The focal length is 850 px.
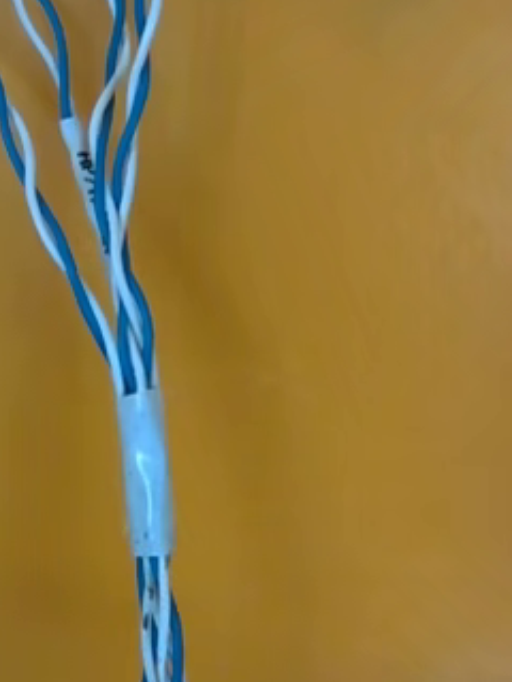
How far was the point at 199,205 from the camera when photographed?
110mm

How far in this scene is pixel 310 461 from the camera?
0.117 meters

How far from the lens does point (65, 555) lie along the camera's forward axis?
0.388 feet

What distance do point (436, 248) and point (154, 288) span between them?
0.037 metres

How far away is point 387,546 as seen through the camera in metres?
0.120

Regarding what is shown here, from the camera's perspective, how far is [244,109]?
10.8 cm

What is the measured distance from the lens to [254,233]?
0.111m

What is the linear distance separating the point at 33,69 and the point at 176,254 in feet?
0.095

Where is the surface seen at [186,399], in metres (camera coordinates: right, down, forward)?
(-0.010, 0.008, 0.115)

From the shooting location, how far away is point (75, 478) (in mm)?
116

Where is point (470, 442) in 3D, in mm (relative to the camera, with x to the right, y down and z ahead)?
(29, 14, 118)

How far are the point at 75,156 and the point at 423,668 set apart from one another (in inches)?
3.47

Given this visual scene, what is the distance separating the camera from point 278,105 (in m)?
0.108

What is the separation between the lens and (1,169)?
0.108 metres

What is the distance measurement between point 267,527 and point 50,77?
67 millimetres

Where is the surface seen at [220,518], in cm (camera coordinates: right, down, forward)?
(-0.5, 2.5, 11.8)

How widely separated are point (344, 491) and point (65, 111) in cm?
6.3

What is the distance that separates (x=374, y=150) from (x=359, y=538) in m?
0.053
